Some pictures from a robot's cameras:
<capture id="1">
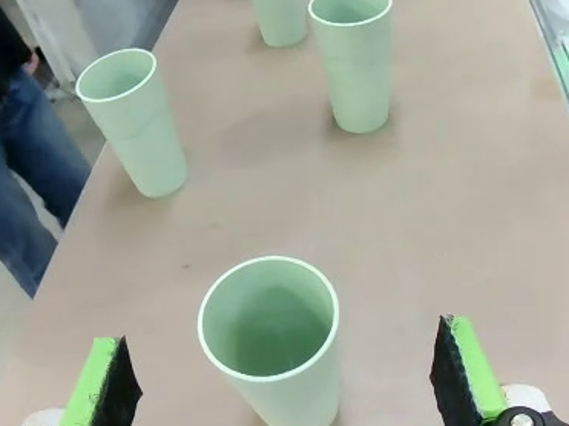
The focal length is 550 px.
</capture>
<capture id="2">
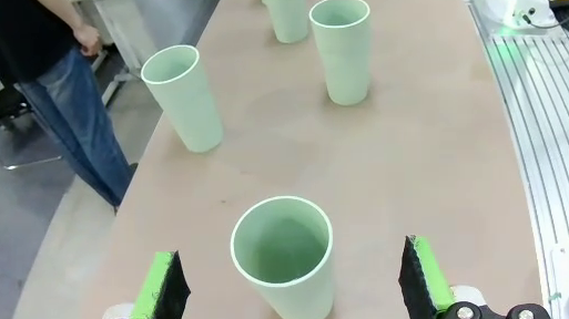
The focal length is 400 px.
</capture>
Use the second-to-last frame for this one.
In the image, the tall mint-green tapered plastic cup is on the left.
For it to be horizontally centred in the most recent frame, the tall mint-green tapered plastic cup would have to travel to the right.
